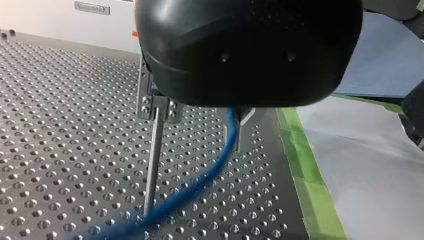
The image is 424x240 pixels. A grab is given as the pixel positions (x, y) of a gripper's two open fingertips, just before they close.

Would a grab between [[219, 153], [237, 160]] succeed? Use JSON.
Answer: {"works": false, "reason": "misses"}

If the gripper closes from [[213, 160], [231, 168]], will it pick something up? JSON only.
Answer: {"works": true}

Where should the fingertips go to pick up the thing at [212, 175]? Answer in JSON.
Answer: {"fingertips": [[205, 164], [230, 176]]}

